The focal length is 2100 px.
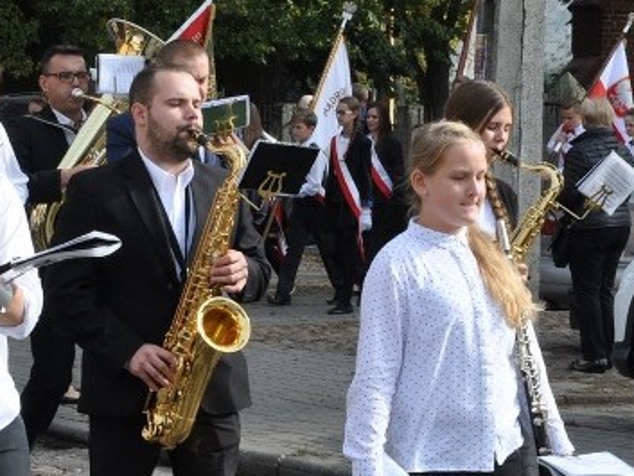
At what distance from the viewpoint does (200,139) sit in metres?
6.44

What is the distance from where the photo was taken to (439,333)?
5341 mm

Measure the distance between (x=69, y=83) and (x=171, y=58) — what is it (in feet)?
12.1

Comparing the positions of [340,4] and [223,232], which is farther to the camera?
[340,4]

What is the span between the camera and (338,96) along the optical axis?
19.5 metres

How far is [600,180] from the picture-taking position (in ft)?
25.1

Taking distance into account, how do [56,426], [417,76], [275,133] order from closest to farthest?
[56,426], [275,133], [417,76]

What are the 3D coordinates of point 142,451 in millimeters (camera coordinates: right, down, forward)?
(-537, 660, 6467)

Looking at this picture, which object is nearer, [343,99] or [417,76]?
[343,99]

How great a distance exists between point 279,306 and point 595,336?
542cm

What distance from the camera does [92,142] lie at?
963 cm

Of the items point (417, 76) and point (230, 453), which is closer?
point (230, 453)

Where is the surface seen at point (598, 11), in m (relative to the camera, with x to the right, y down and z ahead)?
(4.37, -3.51, 33.26)

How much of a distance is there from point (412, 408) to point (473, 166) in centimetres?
64

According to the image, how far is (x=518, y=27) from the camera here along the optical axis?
12.1 meters

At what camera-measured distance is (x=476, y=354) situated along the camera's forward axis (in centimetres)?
537

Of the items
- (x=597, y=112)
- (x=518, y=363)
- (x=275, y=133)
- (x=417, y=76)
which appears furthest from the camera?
(x=417, y=76)

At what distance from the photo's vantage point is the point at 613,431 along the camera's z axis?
463 inches

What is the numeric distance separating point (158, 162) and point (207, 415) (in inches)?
31.5

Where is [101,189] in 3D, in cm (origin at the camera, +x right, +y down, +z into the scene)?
(-66, -15, 647)

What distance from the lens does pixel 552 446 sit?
6.44 m

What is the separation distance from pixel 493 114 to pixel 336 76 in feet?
42.5

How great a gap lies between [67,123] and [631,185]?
139 inches
